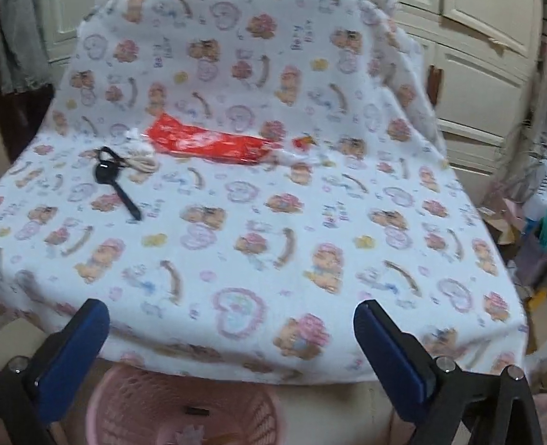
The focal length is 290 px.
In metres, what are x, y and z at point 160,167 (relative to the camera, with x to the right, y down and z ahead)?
(-0.122, -0.061, 0.297)

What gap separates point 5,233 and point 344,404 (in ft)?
2.023

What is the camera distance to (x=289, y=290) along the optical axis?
0.189m

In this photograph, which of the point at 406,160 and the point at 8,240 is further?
the point at 406,160

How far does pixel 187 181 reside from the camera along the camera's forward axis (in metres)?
0.279

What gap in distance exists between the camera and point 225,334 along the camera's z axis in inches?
6.49

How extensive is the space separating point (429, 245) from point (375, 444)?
0.454 metres

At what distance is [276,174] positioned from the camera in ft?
0.990

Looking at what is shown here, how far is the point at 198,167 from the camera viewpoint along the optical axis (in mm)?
300

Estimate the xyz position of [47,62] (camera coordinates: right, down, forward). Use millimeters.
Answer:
(-517, -384, 454)

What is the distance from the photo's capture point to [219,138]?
0.329m

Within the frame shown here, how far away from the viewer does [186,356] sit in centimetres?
19.5

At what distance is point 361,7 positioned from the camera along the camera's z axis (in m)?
0.257

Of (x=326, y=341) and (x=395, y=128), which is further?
(x=395, y=128)

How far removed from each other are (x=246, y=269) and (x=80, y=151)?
29.9cm

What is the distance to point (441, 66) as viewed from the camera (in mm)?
550

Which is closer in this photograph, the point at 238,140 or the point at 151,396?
the point at 238,140

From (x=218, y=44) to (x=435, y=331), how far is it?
348 millimetres

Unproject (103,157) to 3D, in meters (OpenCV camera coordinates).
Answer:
(-0.210, -0.082, 0.314)

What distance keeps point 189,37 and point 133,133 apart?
143 mm

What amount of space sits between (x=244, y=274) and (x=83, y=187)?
0.204 m

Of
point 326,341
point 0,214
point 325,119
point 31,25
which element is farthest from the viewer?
point 31,25

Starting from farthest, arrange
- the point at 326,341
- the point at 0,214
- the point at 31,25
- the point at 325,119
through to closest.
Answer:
the point at 31,25
the point at 325,119
the point at 0,214
the point at 326,341
